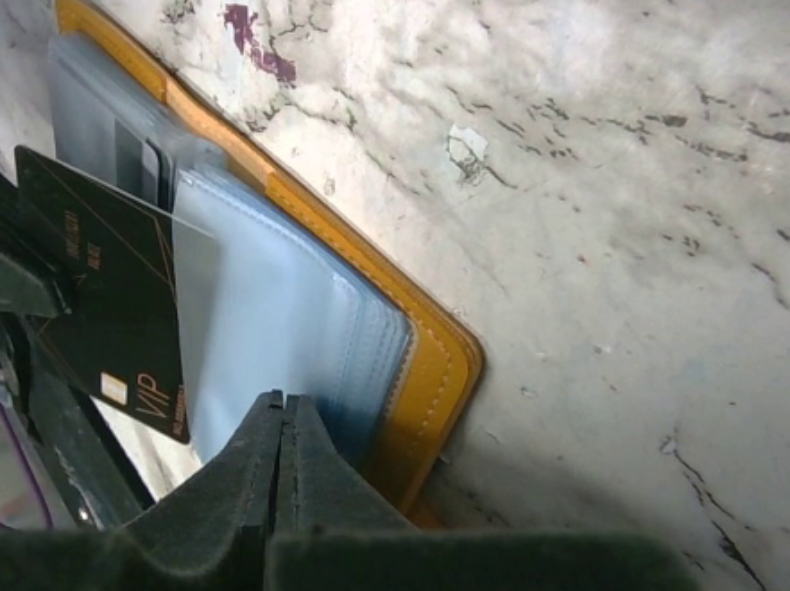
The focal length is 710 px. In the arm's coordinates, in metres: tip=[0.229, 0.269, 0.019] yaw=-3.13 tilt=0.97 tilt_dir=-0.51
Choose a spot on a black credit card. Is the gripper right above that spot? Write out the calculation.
Black credit card: pixel (108, 314)
Where the gripper would land: (330, 393)
Gap right in the image ~ -0.065 m
Gap up in the image ~ 0.004 m
Image right, in the arm's axes = (cos(yaw), sin(yaw)) = (cos(-3.13), sin(-3.13)) = (-1.000, -0.012)
Image up, in the arm's axes = (-sin(yaw), cos(yaw)) = (0.012, -1.000)
Move = gap right * image right + gap up * image up = -0.065 * (-1.000, -0.012) + 0.004 * (0.012, -1.000) = (0.065, -0.003) m
New position = tip + move = (0.229, 0.269) + (0.065, -0.003) = (0.294, 0.266) m
Length of the move = sqrt(0.065**2 + (-0.003)**2) = 0.065 m
Lined up (within 0.02 m)? 0.065 >= 0.02, so no
